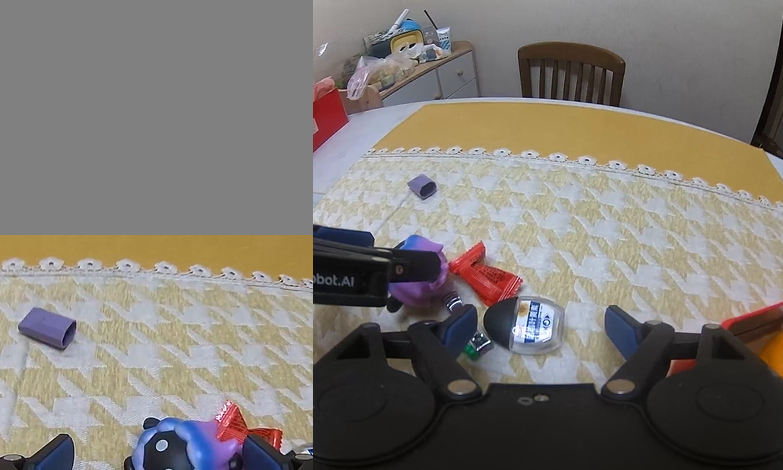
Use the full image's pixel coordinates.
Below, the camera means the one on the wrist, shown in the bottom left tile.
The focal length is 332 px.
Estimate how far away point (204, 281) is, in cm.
30.5
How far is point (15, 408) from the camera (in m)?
0.187
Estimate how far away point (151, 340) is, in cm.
24.5
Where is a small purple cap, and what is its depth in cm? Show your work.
Location: (48, 327)
Edge pixels: (41, 343), (53, 312)
Size in pixels = √((53 − 41)² + (343 − 312)²) = 33 px
Physical size ≈ 2.2 cm
Distance = focal length × physical size ÷ size in pixels = 332 × 2.2 ÷ 33 = 22.1 cm
